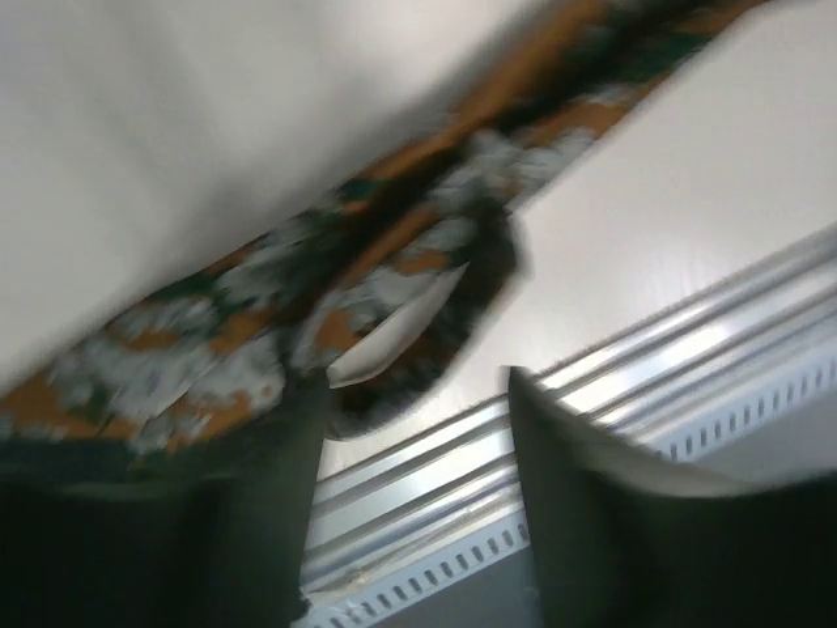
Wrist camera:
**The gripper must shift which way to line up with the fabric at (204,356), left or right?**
left

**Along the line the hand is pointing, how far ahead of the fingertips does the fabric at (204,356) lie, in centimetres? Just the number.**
3.8

